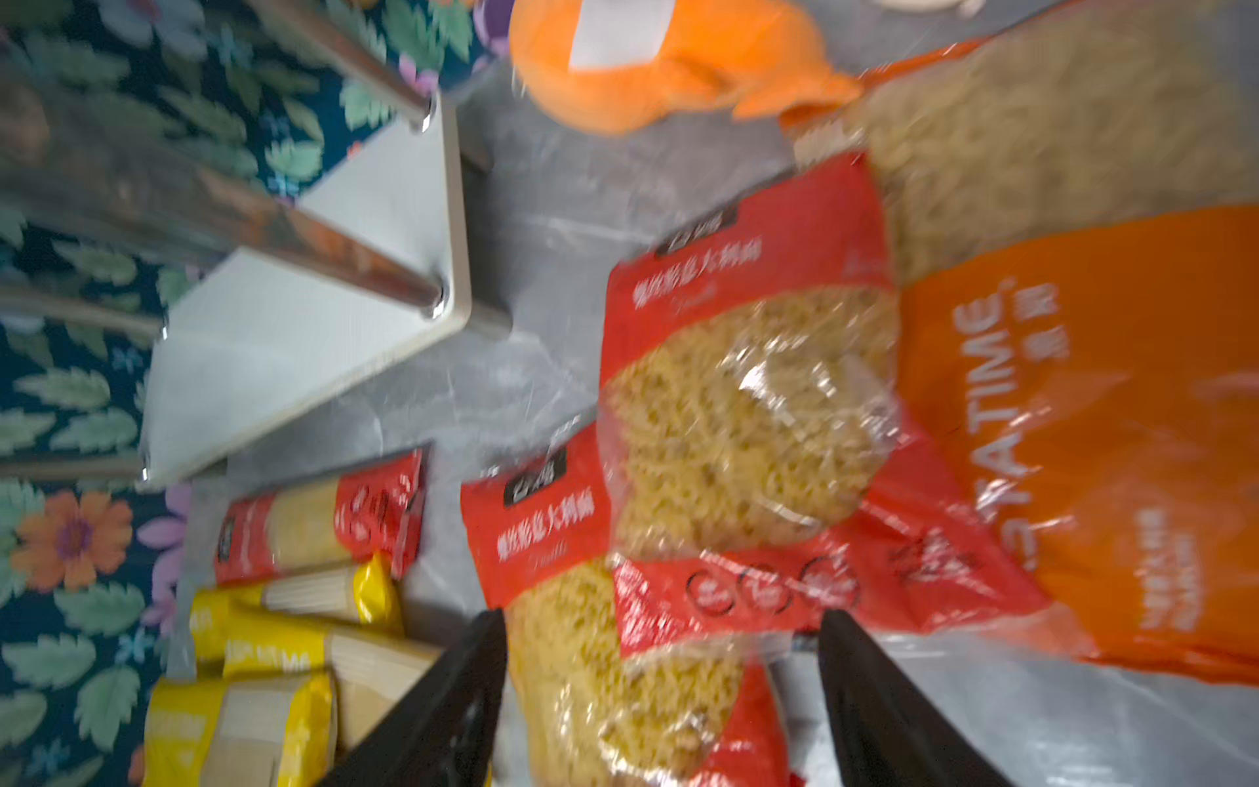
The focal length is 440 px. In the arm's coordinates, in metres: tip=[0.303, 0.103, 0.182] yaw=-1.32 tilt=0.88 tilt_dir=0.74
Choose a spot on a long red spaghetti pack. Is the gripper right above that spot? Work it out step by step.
Long red spaghetti pack: at (789, 501)
Going straight down, the gripper lands at: (776, 576)
Offset right in the image: about 0.008 m
Offset up in the image: about 0.027 m
Image right, in the arm's axes = (cos(yaw), sin(yaw)) = (cos(-1.32), sin(-1.32)) = (0.248, -0.969)
Image up, in the arm's axes = (-sin(yaw), cos(yaw)) = (0.969, 0.248)
Move = offset right * image right + offset up * image up = 0.008 * (0.248, -0.969) + 0.027 * (0.969, 0.248) = (0.028, -0.001) m
Target = tip + move = (0.303, 0.103) + (0.028, -0.001) = (0.331, 0.102) m
Length of the move = sqrt(0.028^2 + (-0.001)^2) = 0.028 m
Lined up (within 0.02 m)? 0.028 >= 0.02, so no
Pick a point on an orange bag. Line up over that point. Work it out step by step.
Orange bag: at (1082, 345)
Going straight down, the gripper lands at: (776, 576)
Offset right in the image: about 0.111 m
Offset up in the image: about 0.076 m
Image right, in the arm's axes = (cos(yaw), sin(yaw)) = (cos(-1.32), sin(-1.32)) = (0.248, -0.969)
Image up, in the arm's axes = (-sin(yaw), cos(yaw)) = (0.969, 0.248)
Move = offset right * image right + offset up * image up = 0.111 * (0.248, -0.969) + 0.076 * (0.969, 0.248) = (0.101, -0.089) m
Target = tip + move = (0.303, 0.103) + (0.101, -0.089) = (0.404, 0.014) m
Length of the move = sqrt(0.101^2 + (-0.089)^2) = 0.135 m
Lined up before the move (within 0.02 m)? 0.135 >= 0.02, so no
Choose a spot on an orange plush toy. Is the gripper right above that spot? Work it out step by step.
Orange plush toy: at (618, 63)
Going straight down, the gripper lands at: (776, 576)
Offset right in the image: about -0.068 m
Offset up in the image: about 0.263 m
Image right, in the arm's axes = (cos(yaw), sin(yaw)) = (cos(-1.32), sin(-1.32)) = (0.248, -0.969)
Image up, in the arm's axes = (-sin(yaw), cos(yaw)) = (0.969, 0.248)
Move = offset right * image right + offset up * image up = -0.068 * (0.248, -0.969) + 0.263 * (0.969, 0.248) = (0.238, 0.131) m
Target = tip + move = (0.303, 0.103) + (0.238, 0.131) = (0.541, 0.234) m
Length of the move = sqrt(0.238^2 + 0.131^2) = 0.272 m
Lined up (within 0.02 m)? 0.272 >= 0.02, so no
